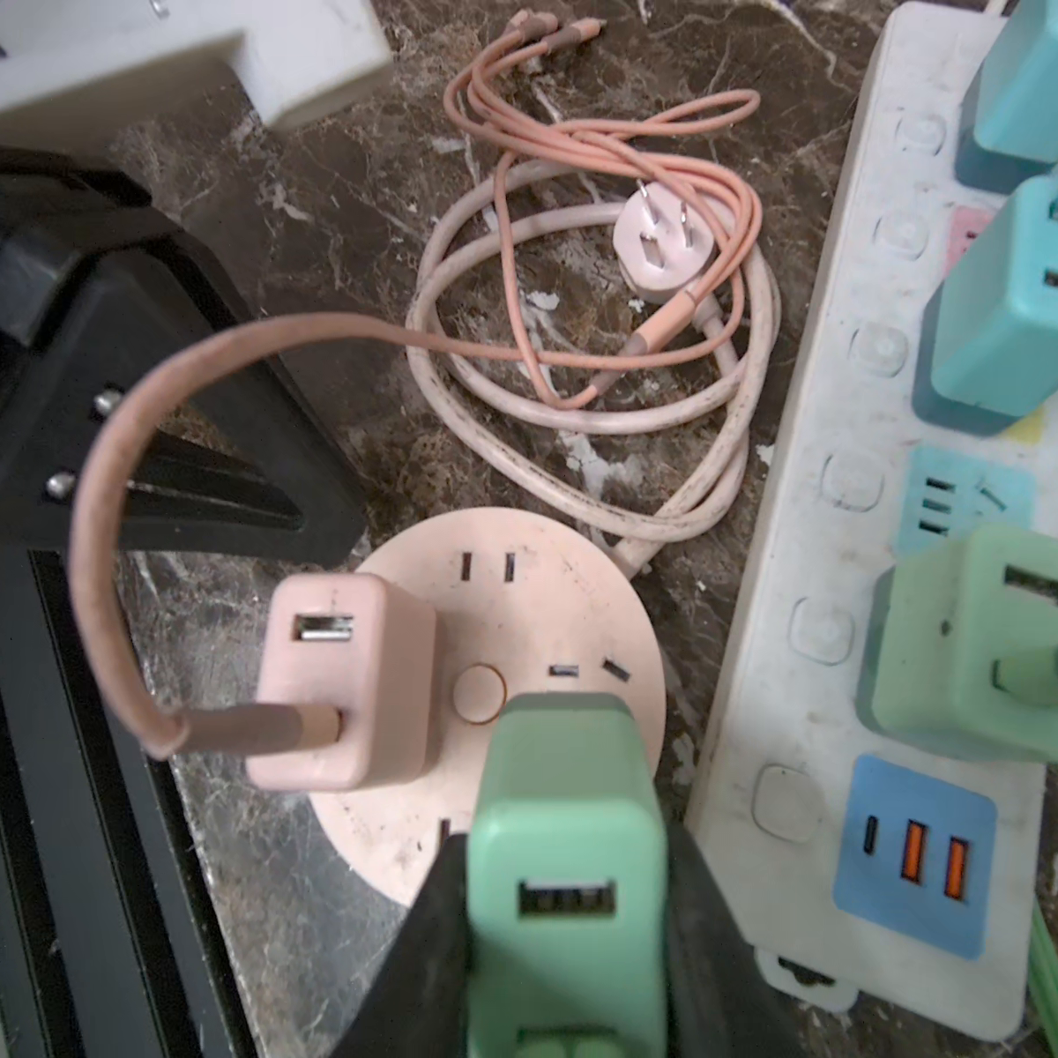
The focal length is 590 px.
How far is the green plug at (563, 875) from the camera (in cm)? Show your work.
True span ≈ 2.5 cm
Opposite edges: (465, 875), (668, 875)
Span in pixels = 668 - 465 = 203 px
Depth = focal length * true span / span in pixels = 590 * 2.5 / 203 = 7.3 cm
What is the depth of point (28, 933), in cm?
17.4
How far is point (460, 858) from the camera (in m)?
0.084
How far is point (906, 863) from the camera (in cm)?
14.2
